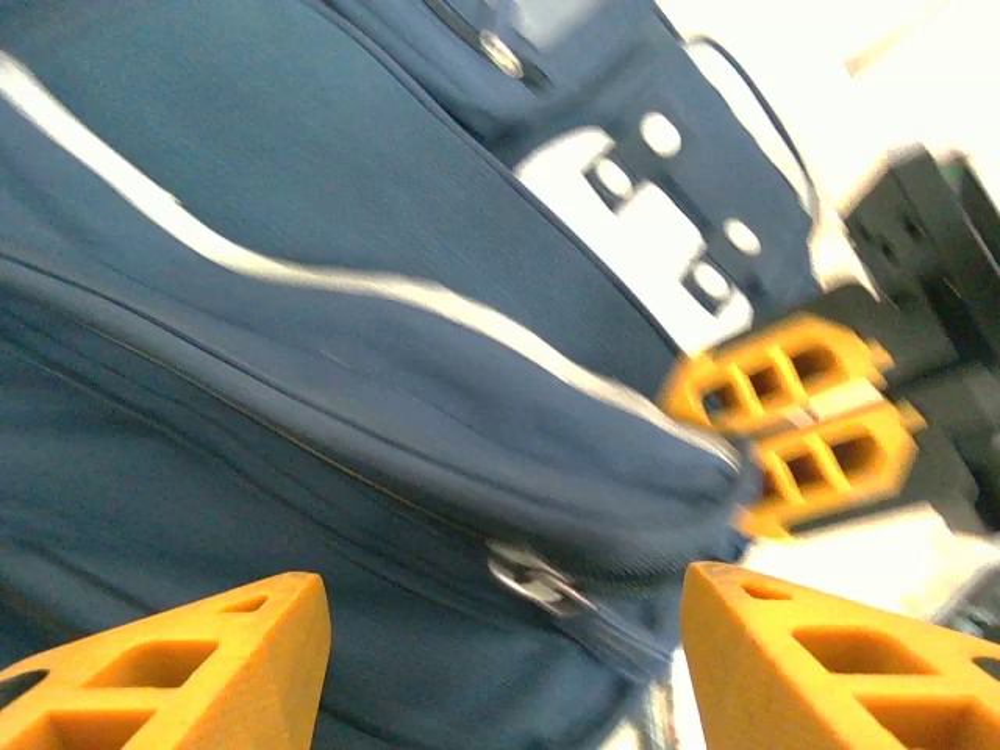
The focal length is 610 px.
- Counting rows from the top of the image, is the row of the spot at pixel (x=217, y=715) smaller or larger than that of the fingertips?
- The row number is larger for the spot at pixel (x=217, y=715).
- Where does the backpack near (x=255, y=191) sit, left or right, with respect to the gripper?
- Looks like left.
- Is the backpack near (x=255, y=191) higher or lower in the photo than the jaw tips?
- The backpack near (x=255, y=191) is higher in the photo.
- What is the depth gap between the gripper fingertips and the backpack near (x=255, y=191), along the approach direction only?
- Still 11.1 centimeters.
